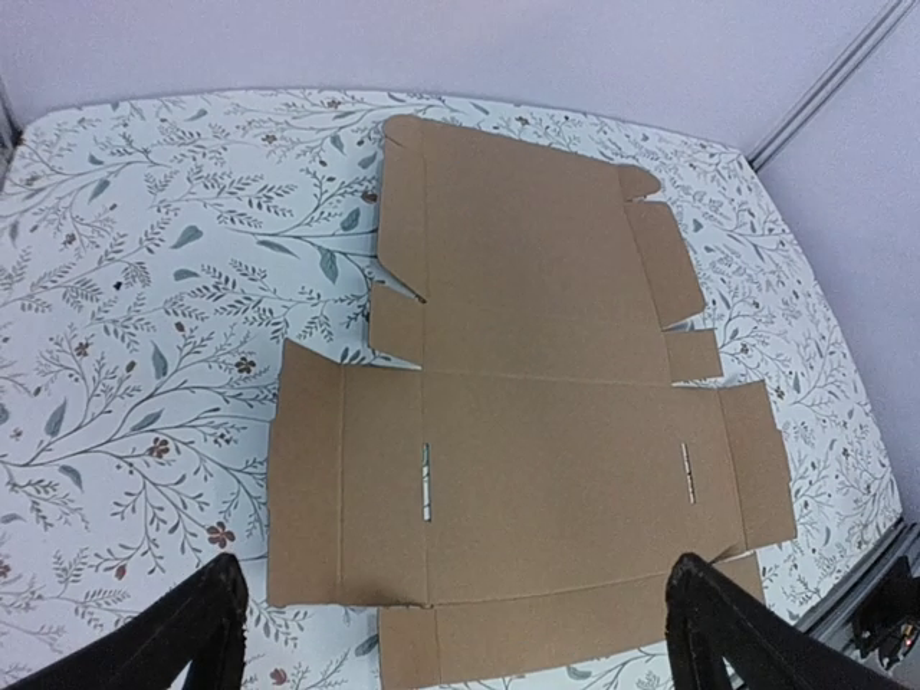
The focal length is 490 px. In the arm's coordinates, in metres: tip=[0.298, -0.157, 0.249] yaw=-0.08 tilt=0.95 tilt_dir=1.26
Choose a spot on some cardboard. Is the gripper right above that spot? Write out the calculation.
Cardboard: pixel (580, 470)
Spot straight below the gripper: (346, 574)
Error right in the picture ≈ 0.186 m
Error up in the picture ≈ 0.085 m
Picture right, in the arm's axes = (cos(yaw), sin(yaw)) = (cos(-0.08), sin(-0.08)) = (0.997, -0.080)
Picture up, in the arm's axes = (-sin(yaw), cos(yaw)) = (0.080, 0.997)
Move = error right · picture right + error up · picture up = 0.186 · (0.997, -0.080) + 0.085 · (0.080, 0.997) = (0.192, 0.070) m
Goal = tip + move = (0.298, -0.157) + (0.192, 0.070) = (0.490, -0.087) m
Distance to move = √(0.192² + 0.070²) = 0.204 m
Lined up (within 0.02 m)? 0.204 ≥ 0.02, so no
